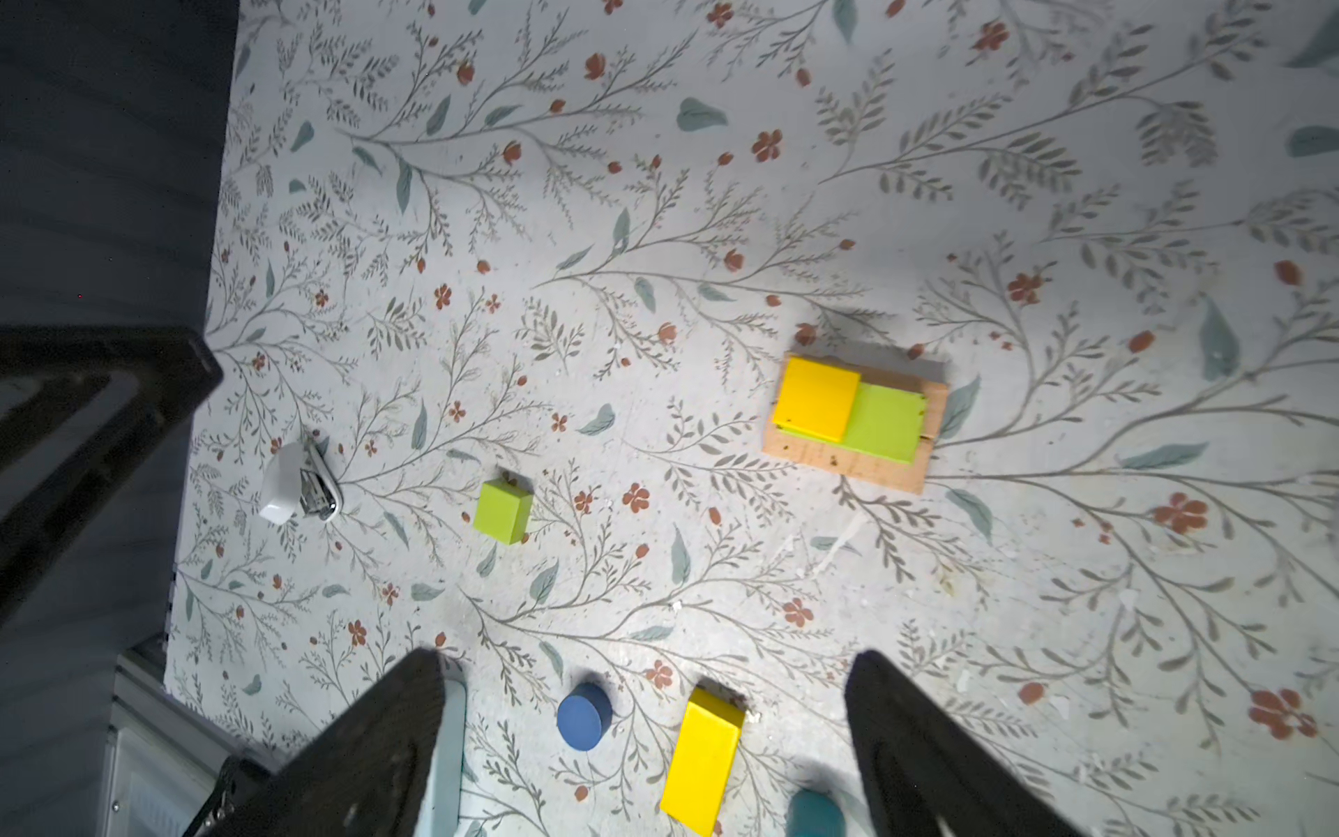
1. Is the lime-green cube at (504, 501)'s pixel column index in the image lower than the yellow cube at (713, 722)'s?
yes
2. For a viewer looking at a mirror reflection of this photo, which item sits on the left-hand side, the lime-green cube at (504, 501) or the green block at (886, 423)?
the green block
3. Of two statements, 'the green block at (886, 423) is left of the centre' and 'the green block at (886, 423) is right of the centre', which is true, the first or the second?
the second
